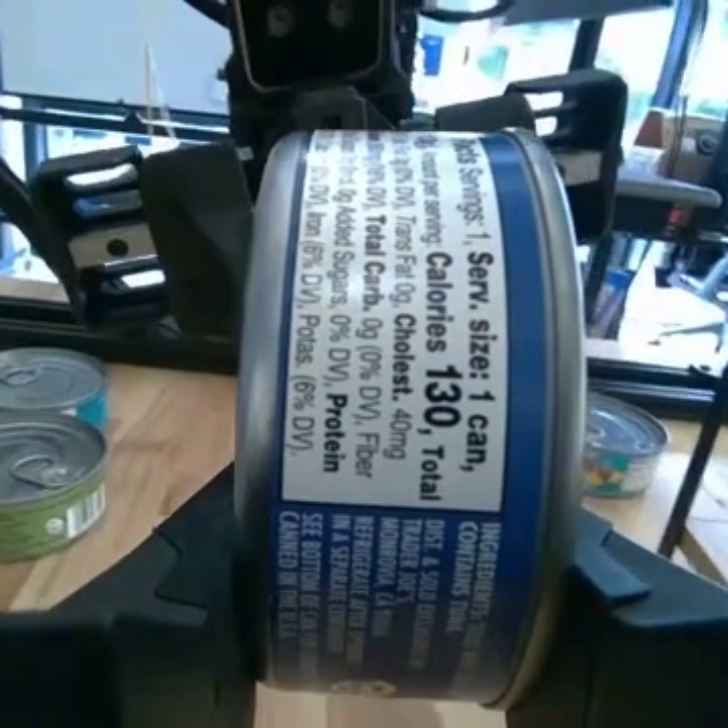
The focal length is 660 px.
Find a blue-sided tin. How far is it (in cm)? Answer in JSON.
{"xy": [409, 387], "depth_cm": 6.9}
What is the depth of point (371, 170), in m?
0.080
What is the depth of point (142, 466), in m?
0.378
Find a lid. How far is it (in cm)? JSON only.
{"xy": [5, 458], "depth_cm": 31.0}
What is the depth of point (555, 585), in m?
0.068
